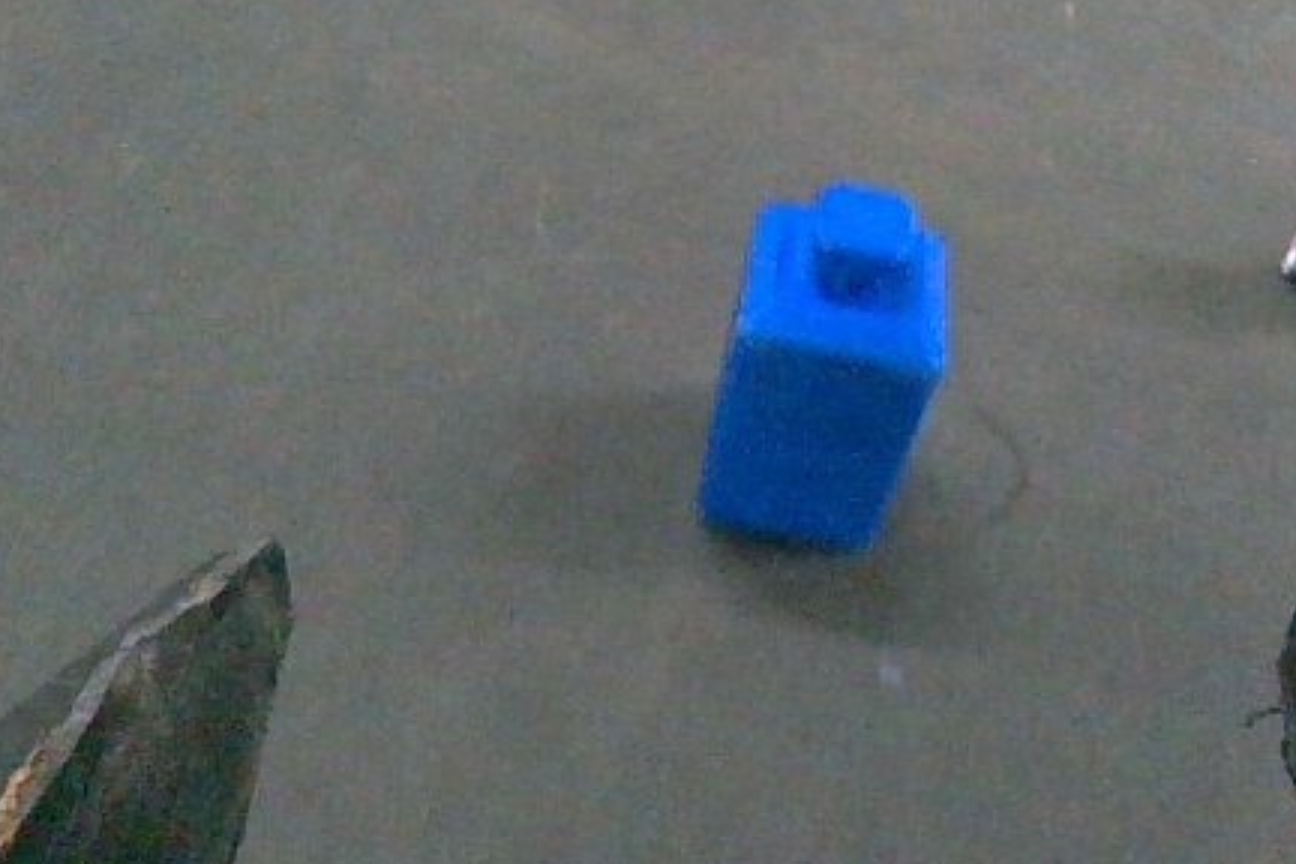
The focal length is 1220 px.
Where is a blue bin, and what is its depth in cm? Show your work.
Position in the image: (832, 355)
Edge pixels: (730, 343), (933, 385)
Size in the image = √((933 − 730)² + (385 − 343)²) = 207 px
Real size ≈ 4.6 cm
Depth = focal length × real size / size in the image = 1220 × 4.6 / 207 = 27.1 cm
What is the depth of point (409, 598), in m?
0.290
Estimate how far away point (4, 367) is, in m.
0.325
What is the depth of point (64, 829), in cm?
7.1
